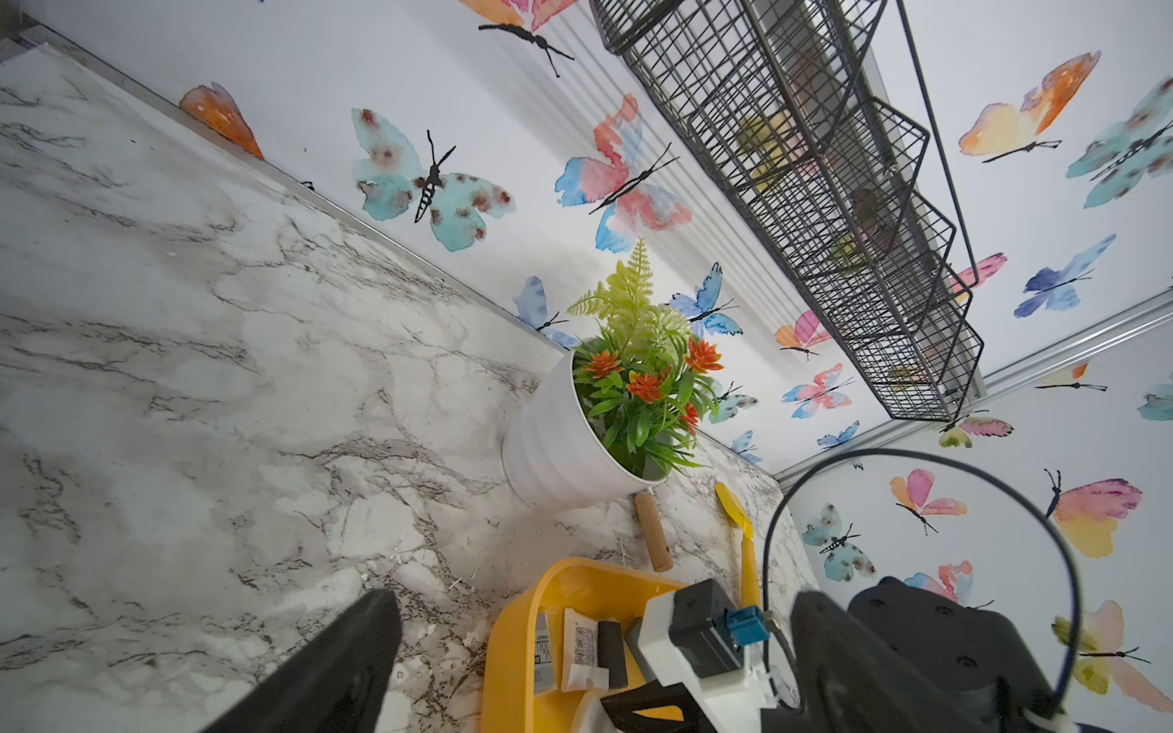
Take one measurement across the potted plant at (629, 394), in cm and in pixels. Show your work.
True span ~ 11.5 cm
Edges: (561, 361), (695, 427)
Span in pixels = sqrt((695 - 561)**2 + (427 - 361)**2) = 149 px
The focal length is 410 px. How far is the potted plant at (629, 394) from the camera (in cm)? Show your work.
Distance from the camera = focal length * true span / span in pixels = 410 * 11.5 / 149 = 31.6 cm
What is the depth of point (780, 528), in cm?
79.5
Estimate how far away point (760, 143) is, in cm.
39.1
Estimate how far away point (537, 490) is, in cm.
34.9
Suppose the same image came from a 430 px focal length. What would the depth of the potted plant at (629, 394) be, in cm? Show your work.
Distance from the camera = focal length * true span / span in pixels = 430 * 11.5 / 149 = 33.2 cm
